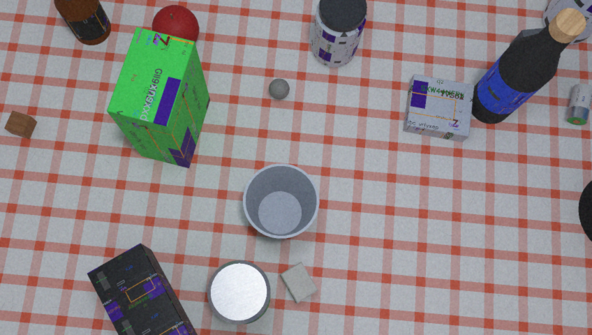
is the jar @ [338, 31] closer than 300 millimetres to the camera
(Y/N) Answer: N
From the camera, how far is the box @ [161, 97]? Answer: ~623 millimetres
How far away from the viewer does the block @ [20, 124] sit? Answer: ~764 millimetres
